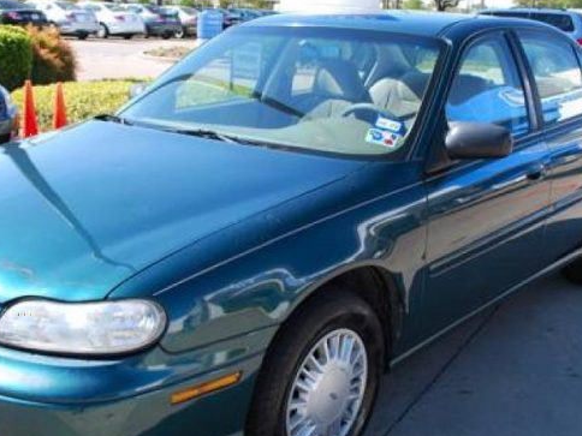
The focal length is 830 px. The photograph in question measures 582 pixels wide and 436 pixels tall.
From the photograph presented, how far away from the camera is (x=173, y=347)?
2.34 metres

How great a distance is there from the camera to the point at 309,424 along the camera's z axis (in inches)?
113

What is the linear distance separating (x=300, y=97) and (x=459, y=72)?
2.28 ft

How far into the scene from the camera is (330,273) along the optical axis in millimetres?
2773

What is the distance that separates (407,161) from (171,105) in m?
1.24

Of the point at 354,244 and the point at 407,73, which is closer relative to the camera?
the point at 354,244

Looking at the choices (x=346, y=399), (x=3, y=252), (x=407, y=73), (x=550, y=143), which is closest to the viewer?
(x=3, y=252)

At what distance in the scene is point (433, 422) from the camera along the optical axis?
11.6 ft

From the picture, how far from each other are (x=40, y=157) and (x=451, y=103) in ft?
5.65

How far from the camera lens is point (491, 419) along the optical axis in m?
3.59

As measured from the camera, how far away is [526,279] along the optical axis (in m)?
4.29

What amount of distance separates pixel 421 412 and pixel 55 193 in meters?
1.82

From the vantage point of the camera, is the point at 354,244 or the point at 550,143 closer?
the point at 354,244

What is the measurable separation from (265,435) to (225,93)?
176 cm

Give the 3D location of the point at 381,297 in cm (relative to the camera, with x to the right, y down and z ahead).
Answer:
(35, 31, 320)

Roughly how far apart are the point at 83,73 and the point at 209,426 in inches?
623

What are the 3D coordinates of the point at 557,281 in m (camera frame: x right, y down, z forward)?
(1.73, 0.42, 5.47)

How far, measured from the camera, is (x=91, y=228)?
2625 mm

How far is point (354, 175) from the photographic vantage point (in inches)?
121

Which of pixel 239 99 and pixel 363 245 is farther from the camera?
pixel 239 99

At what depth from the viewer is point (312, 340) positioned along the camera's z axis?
2750mm

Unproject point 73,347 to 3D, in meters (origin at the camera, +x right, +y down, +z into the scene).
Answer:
(-0.61, 0.36, 2.29)

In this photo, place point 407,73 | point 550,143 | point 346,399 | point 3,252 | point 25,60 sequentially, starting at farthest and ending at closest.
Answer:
point 25,60 > point 550,143 > point 407,73 > point 346,399 > point 3,252
